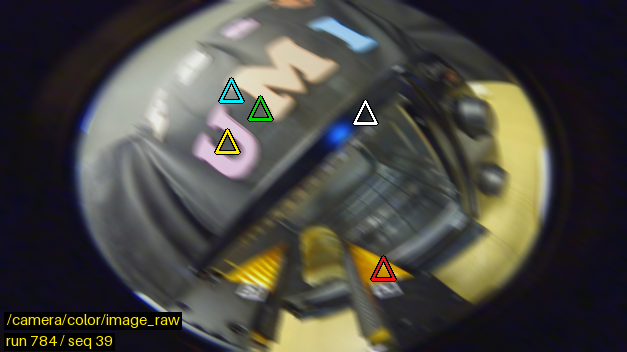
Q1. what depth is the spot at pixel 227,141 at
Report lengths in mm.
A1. It's 551 millimetres away.

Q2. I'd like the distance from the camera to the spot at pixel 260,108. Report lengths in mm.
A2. 491 millimetres or so.

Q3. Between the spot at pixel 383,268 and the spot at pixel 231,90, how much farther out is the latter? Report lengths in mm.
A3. 363 millimetres behind.

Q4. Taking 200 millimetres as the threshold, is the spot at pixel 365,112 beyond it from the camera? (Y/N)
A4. N

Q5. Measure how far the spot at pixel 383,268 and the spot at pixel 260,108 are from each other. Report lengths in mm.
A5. roughly 600 millimetres

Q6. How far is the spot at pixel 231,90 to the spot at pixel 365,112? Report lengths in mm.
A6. Just about 629 millimetres.

